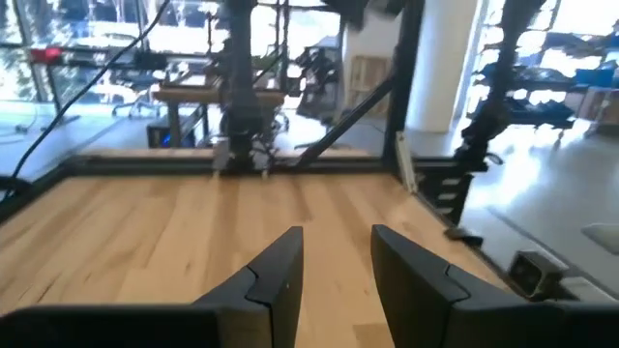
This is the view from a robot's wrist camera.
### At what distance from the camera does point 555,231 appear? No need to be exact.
I'd say 235 cm.

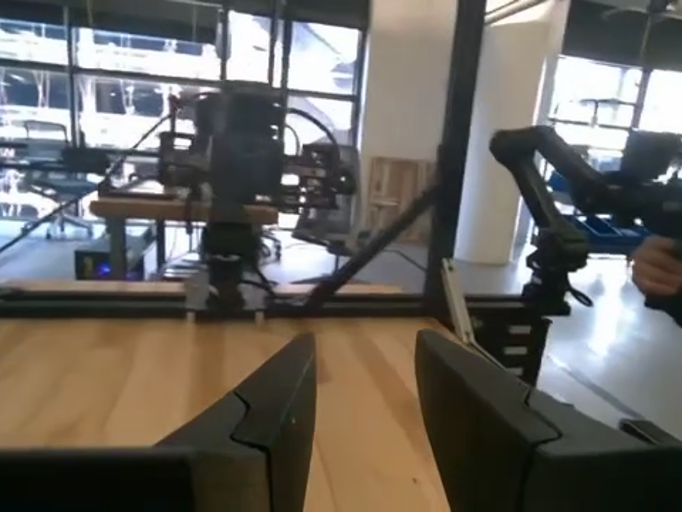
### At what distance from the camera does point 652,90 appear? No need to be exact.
I'd say 490 cm.

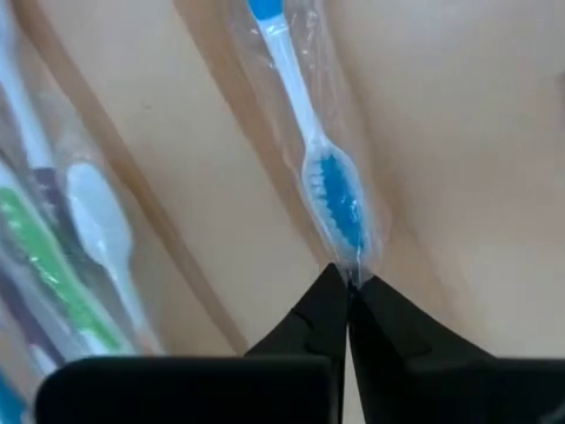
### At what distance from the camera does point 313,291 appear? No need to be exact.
I'd say 8 cm.

